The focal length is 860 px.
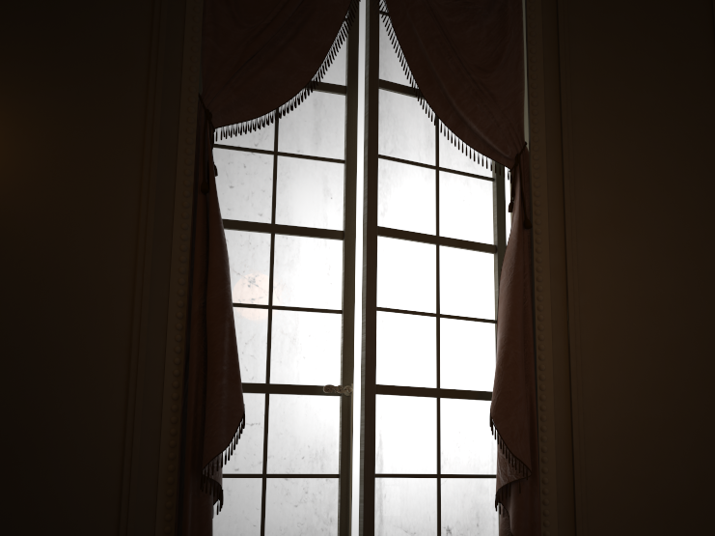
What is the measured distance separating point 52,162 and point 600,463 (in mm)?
2182

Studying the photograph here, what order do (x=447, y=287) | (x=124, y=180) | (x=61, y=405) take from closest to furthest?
1. (x=61, y=405)
2. (x=124, y=180)
3. (x=447, y=287)

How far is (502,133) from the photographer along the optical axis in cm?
347

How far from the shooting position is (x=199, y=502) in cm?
275

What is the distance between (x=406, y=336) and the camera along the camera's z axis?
3.32 m

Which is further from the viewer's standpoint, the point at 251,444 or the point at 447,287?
the point at 447,287

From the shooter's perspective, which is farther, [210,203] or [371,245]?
[371,245]

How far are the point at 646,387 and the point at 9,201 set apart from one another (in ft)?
7.61

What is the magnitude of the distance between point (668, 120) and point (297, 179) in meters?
1.53

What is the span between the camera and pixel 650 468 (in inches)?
123

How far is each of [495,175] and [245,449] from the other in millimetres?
1547

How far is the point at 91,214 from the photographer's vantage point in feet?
9.41

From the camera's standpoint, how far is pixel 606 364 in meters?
3.23

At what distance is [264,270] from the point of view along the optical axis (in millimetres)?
3325

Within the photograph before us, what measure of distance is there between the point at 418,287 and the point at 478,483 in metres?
0.81

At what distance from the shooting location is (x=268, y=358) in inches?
128

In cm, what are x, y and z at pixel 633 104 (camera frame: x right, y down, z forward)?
(114, -68, 350)

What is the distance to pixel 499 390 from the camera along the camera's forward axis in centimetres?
312

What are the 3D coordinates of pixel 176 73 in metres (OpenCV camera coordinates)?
(-0.63, -0.68, 3.13)

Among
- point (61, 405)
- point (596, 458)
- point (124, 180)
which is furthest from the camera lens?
point (596, 458)

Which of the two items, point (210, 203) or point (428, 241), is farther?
point (428, 241)

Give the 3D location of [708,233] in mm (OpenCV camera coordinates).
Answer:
(1400, -141, 3325)

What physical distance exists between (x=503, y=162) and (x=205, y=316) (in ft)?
4.45
